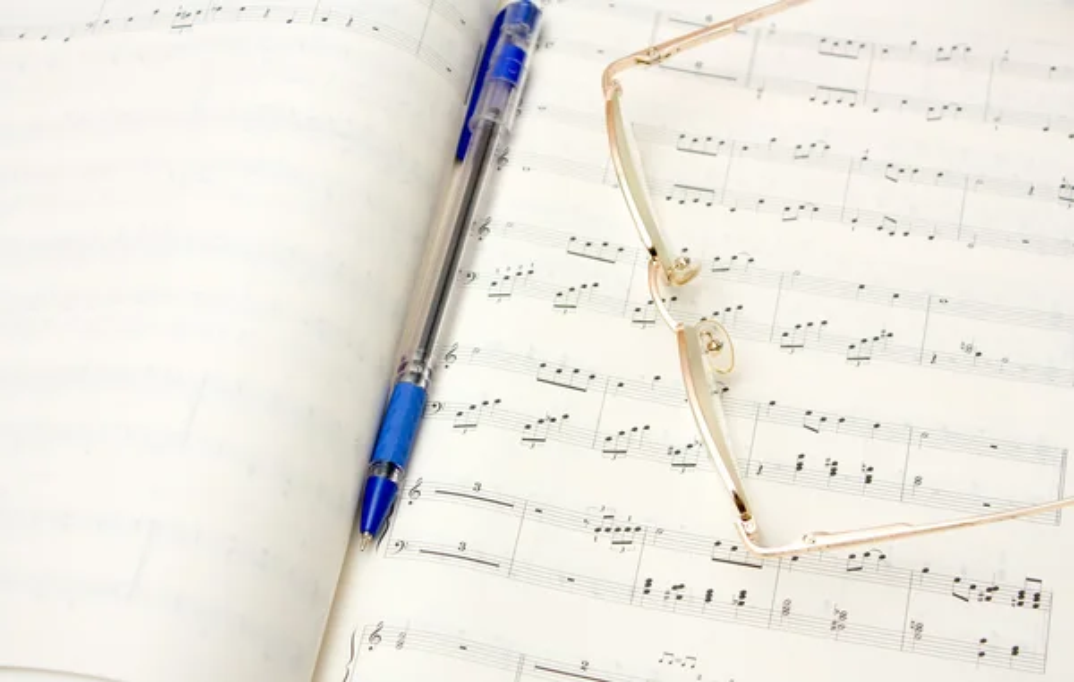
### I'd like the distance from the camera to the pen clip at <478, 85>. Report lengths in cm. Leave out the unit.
49.6

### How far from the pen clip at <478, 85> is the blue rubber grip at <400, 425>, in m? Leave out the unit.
0.101

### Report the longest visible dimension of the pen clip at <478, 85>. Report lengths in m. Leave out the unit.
0.041

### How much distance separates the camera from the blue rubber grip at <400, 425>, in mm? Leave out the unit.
449

